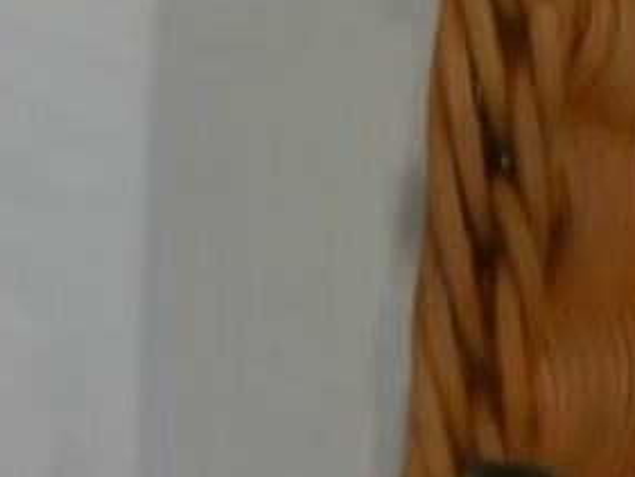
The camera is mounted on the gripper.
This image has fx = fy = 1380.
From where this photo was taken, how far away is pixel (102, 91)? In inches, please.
11.1 in
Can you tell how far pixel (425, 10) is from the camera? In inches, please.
10.6 in
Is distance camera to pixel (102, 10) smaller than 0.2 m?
no
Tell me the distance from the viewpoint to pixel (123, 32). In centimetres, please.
28.1 cm
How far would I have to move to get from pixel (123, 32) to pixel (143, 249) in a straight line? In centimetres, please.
4.4 cm
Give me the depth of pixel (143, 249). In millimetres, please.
279 mm
